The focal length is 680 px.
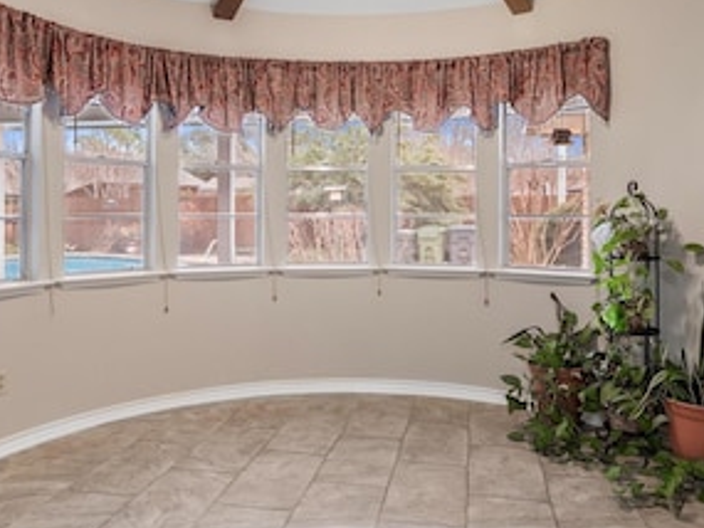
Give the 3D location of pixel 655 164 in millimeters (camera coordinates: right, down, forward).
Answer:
(1665, -559, 3693)

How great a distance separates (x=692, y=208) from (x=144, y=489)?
9.75 feet

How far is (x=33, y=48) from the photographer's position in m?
3.25

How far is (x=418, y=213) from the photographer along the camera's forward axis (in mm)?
4537

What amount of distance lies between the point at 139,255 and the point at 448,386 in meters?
2.11

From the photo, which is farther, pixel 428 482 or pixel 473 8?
pixel 473 8

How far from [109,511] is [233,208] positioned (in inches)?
83.2

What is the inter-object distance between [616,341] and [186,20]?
3.11 m

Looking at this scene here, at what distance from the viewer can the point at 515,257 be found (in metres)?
4.39

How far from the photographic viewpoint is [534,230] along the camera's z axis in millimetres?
4322

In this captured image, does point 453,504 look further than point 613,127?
No

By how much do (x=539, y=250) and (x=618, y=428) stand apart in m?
1.29

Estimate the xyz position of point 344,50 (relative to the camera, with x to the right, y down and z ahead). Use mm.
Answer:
(-48, -1410, 4334)

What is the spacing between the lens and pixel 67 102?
11.5 feet

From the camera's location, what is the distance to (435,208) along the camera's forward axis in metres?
4.51

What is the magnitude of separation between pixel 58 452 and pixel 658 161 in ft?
11.4

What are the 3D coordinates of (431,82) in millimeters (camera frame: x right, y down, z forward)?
(502, -1163, 4221)

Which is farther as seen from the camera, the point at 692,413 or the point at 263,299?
the point at 263,299

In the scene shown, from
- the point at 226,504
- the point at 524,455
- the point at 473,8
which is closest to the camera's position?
the point at 226,504

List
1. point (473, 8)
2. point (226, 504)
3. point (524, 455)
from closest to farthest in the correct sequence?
point (226, 504) < point (524, 455) < point (473, 8)

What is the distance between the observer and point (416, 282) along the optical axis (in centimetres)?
450

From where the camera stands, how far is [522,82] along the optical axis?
4.04 m

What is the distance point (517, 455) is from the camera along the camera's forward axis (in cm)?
351
